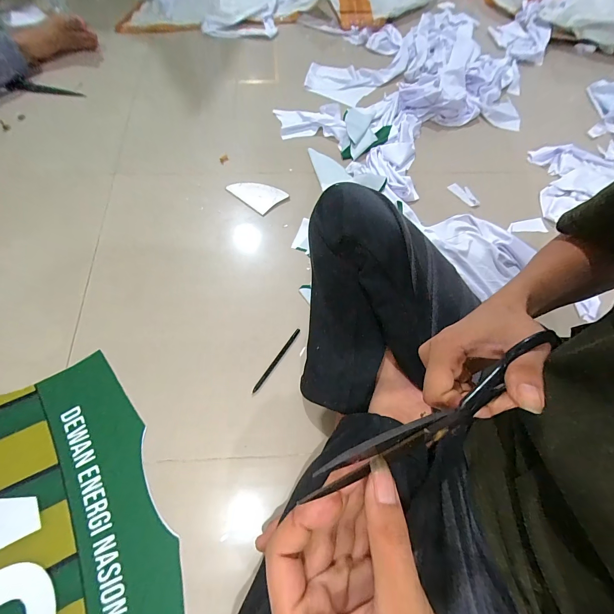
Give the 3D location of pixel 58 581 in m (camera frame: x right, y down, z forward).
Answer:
(-0.342, 0.377, 0.423)

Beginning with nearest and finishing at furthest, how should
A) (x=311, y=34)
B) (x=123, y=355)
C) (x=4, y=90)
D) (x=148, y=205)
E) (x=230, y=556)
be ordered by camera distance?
(x=230, y=556) → (x=123, y=355) → (x=148, y=205) → (x=4, y=90) → (x=311, y=34)

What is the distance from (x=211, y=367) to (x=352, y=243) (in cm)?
31.8

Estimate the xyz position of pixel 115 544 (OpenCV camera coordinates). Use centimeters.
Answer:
(-27.6, 34.1, 44.3)

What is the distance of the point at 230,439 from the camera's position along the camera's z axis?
19.77 inches

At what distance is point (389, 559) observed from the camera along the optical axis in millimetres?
147

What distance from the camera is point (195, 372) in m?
0.534

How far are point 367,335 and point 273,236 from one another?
302 millimetres

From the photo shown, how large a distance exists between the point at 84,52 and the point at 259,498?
1145 millimetres

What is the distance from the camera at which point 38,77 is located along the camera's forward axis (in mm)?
781

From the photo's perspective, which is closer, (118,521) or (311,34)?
(118,521)

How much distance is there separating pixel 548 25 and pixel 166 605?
155.3 centimetres

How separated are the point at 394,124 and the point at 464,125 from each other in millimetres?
200

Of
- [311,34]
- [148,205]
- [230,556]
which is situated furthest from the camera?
[311,34]

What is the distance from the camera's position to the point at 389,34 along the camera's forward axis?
83.6 centimetres

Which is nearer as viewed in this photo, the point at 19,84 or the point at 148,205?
the point at 148,205

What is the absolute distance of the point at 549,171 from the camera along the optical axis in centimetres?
73.1

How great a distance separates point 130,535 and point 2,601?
169 mm

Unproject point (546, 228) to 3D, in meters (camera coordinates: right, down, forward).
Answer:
(0.516, -0.170, 0.665)

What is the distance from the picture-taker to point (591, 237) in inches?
12.78

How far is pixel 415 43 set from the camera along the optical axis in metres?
0.798

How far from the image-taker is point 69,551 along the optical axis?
1.428 ft

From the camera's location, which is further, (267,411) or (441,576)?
(267,411)
